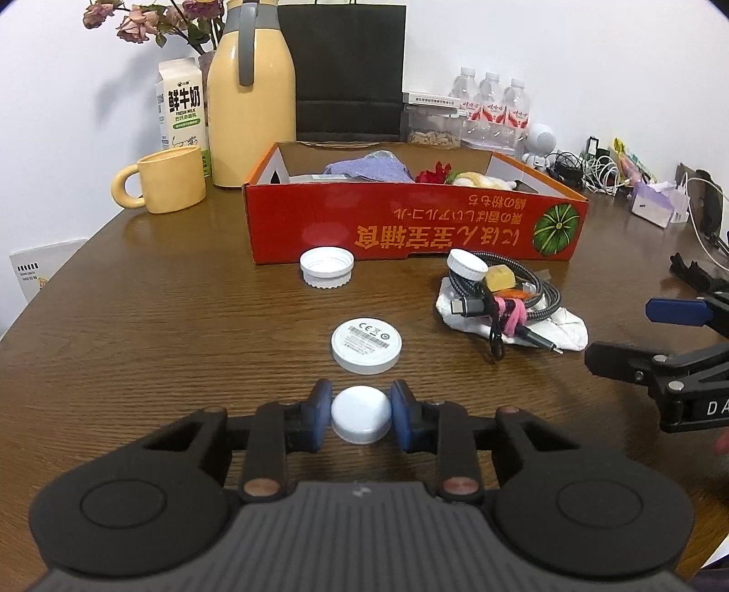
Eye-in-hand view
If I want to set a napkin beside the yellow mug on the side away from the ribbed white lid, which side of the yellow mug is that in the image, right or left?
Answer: left
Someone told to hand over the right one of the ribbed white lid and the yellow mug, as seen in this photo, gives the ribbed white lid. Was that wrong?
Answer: no
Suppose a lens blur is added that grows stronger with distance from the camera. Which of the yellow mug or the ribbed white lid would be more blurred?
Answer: the yellow mug
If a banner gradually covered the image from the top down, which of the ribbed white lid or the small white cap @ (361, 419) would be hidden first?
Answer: the ribbed white lid
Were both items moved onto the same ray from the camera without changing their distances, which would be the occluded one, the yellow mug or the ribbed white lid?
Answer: the yellow mug
